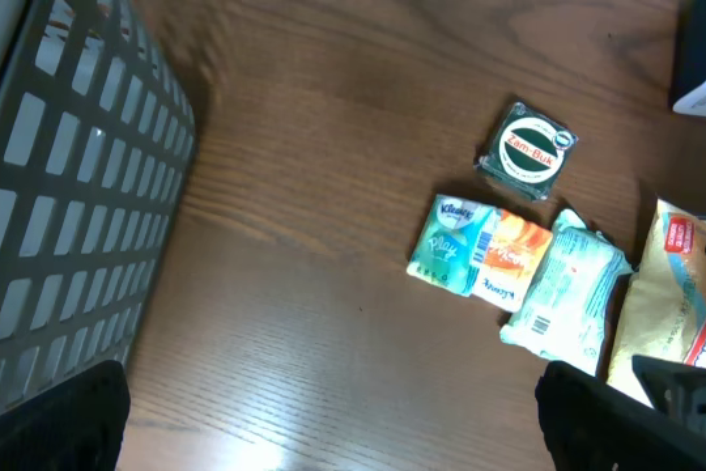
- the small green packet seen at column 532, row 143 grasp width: 2.5 inches.
